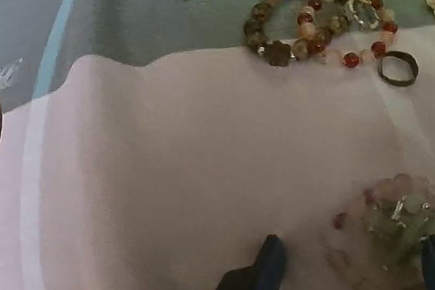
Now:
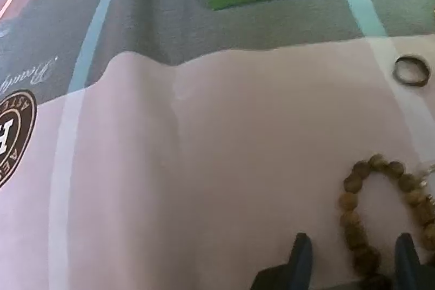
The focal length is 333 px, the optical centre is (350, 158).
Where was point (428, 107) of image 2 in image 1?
[416, 109]
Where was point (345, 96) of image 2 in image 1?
[326, 99]
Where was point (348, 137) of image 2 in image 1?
[329, 146]
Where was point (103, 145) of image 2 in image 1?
[68, 159]
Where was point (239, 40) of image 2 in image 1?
[211, 34]
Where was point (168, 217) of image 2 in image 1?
[138, 241]
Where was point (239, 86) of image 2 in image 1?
[210, 88]
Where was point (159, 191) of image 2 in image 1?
[128, 212]
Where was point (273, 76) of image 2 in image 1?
[247, 76]
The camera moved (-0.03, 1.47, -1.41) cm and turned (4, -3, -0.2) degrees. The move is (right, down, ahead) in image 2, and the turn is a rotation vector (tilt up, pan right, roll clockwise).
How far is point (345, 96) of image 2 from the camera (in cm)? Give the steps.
In image 1: (326, 99)
Lens distortion: small
Without the rotation = (326, 99) rotated by (-4, 3, 0.2) degrees = (344, 123)
Parallax in y = 123 - 96 = 27 px
Pixels from centre = 123 - 158 = -35 px
Depth = (focal length * move down - pixels from centre * move ahead) / parallax = (333 * 1.47 - (-35) * (-1.41)) / 27 = (489.51 - 49.35) / 27 = 440.16 / 27 = 16.3 cm
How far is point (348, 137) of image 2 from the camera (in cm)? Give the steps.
In image 1: (329, 146)
Lens distortion: small
Without the rotation = (329, 146) rotated by (-4, 3, 0.2) degrees = (346, 169)
Parallax in y = 169 - 137 = 32 px
Pixels from centre = 169 - 158 = 11 px
Depth = (focal length * move down - pixels from centre * move ahead) / parallax = (333 * 1.47 - 11 * (-1.41)) / 32 = (489.51 - (-15.51)) / 32 = 505.02 / 32 = 15.8 cm
